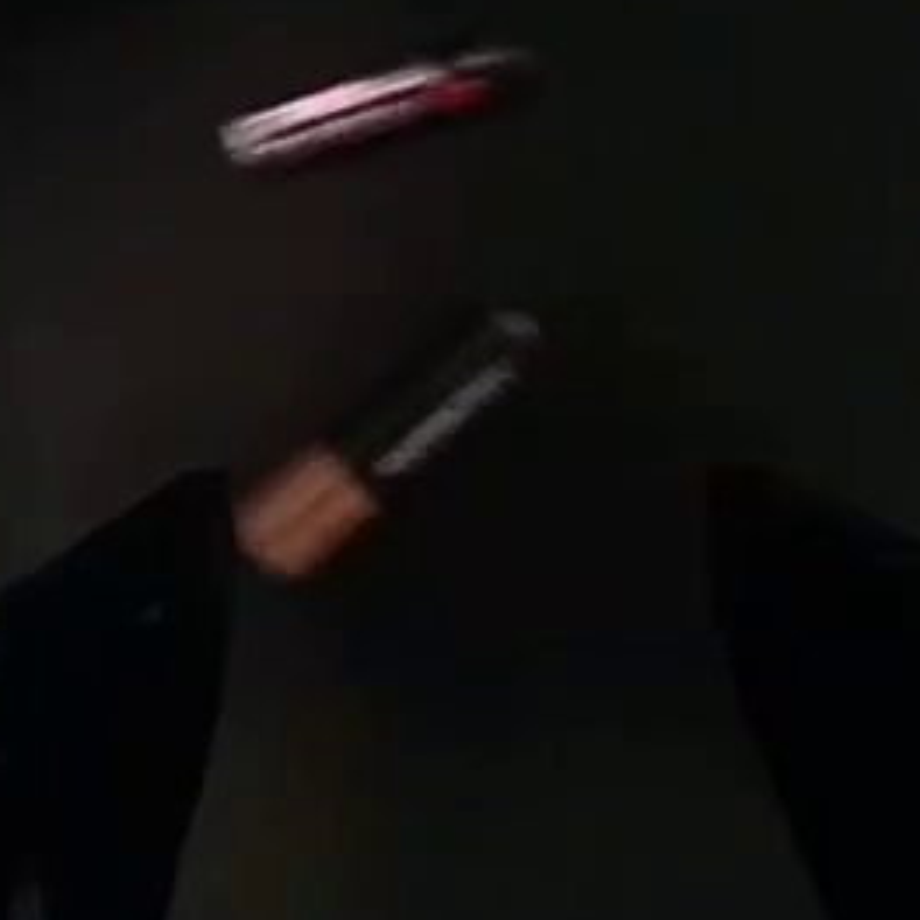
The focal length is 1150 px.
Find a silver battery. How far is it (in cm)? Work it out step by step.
Position in the image: (362, 110)
Edge pixels: (222, 152), (526, 60)
Size in pixels = sqrt((526 - 222)^2 + (152 - 60)^2) = 318 px
True size ≈ 5.0 cm
Depth = focal length * true size / size in pixels = 1150 * 5.0 / 318 = 18.1 cm
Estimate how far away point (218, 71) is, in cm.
18.3
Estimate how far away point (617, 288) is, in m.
0.176
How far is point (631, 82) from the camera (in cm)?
17.9
